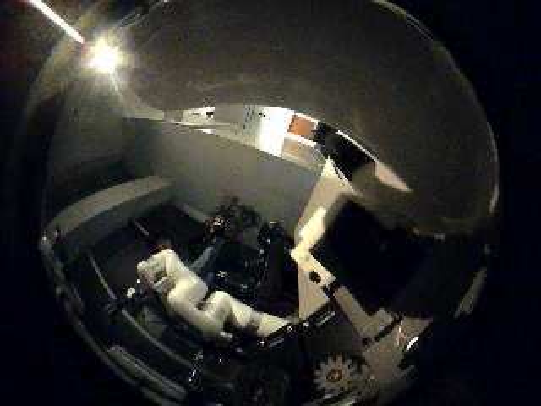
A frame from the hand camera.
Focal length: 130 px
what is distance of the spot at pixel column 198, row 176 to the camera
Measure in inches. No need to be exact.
~98 in

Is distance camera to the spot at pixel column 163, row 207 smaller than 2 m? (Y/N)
N

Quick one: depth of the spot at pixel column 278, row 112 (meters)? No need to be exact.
~4.91 m

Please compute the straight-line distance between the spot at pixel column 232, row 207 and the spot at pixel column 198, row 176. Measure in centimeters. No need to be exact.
~101 cm

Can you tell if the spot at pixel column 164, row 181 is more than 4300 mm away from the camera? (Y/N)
N

